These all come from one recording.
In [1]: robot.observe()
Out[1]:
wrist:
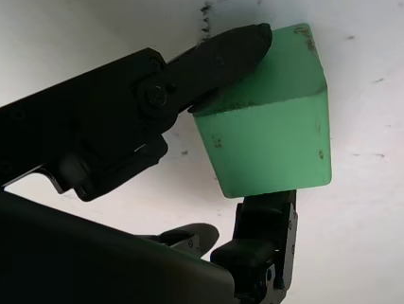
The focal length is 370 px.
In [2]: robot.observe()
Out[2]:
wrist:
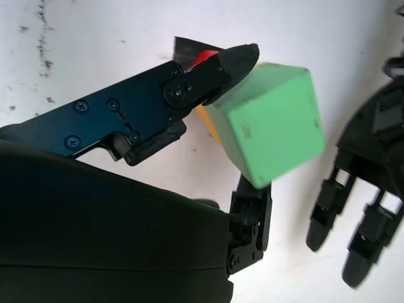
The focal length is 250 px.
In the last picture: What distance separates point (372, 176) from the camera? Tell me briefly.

Close to 20.7 centimeters.

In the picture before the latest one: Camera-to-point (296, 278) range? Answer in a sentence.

I'd say 41.3 centimeters.

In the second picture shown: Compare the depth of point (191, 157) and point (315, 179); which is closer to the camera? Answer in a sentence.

That's point (191, 157).

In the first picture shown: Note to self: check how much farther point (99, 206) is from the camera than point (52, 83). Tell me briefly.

by 9.9 centimeters

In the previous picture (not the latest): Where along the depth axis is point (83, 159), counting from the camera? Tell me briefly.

Maybe 8.3 centimeters.

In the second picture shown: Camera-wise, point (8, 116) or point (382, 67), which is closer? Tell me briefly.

Point (8, 116).

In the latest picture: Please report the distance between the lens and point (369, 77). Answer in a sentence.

It's roughly 31.4 centimeters from the lens.

